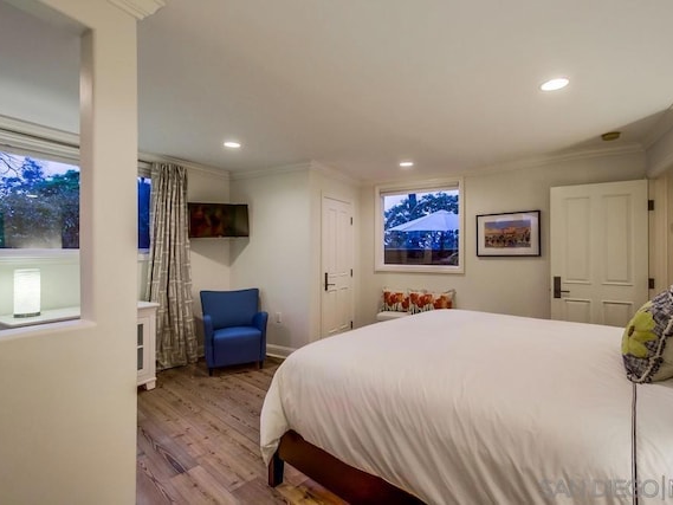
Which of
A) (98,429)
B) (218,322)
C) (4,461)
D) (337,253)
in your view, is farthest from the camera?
(337,253)

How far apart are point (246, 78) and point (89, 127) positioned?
3.47ft

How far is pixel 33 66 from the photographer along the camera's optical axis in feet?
6.43

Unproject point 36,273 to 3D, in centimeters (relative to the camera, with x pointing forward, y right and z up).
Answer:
(275, -240, -17)

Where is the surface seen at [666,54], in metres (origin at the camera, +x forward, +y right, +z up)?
(1.75, 1.76, 1.05)

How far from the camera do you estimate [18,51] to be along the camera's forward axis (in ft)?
5.93

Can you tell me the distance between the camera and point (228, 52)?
181cm

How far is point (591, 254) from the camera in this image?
10.9 ft

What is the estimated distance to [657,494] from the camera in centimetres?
85

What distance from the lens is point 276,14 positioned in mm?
1514

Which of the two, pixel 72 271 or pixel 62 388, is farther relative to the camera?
pixel 72 271

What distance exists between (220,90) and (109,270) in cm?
146

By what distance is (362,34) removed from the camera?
1635mm

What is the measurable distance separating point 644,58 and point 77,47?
3.02 m

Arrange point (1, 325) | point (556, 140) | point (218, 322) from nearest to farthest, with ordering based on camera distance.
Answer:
point (1, 325) < point (556, 140) < point (218, 322)

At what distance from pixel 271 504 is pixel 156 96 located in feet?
8.43

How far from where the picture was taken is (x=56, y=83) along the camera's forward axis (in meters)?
2.16

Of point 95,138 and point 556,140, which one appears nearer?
point 95,138

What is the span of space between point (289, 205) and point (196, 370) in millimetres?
2116

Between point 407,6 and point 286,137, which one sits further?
point 286,137

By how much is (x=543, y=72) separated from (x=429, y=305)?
9.34 ft

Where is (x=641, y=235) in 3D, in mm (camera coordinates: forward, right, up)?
(3107, 2869, 156)

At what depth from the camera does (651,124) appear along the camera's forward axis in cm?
272
